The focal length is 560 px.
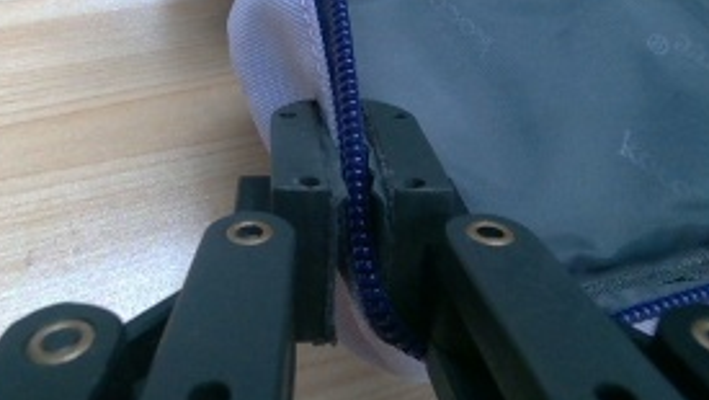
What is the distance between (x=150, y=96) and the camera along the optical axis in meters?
0.16

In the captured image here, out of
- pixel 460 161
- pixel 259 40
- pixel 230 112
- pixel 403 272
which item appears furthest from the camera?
pixel 230 112

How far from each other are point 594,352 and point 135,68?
148 mm

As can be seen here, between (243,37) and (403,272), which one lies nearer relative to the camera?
(403,272)

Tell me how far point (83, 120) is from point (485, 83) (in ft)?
0.38

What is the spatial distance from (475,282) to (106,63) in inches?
5.41

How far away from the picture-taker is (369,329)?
0.09m

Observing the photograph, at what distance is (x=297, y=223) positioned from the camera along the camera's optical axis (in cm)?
8.3

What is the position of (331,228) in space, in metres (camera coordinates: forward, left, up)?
(0.084, 0.004, -0.004)

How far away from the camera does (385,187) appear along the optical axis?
0.09m

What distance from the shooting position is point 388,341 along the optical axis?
8.9 centimetres

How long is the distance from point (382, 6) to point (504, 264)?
126 mm

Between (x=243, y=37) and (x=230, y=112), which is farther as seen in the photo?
(x=230, y=112)

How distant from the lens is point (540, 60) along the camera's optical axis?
185 millimetres

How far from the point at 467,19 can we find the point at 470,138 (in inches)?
2.04

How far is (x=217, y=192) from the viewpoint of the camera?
15.3 centimetres

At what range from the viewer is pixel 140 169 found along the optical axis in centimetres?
14.9

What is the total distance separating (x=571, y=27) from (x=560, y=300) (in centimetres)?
15.7

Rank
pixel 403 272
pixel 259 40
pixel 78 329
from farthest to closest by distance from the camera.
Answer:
pixel 259 40, pixel 403 272, pixel 78 329

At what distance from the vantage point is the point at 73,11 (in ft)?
0.54

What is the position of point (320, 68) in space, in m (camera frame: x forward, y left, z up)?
(0.105, 0.006, 0.025)

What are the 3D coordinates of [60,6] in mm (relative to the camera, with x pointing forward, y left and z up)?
(164, 92, 61)

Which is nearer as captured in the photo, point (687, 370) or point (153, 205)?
point (687, 370)
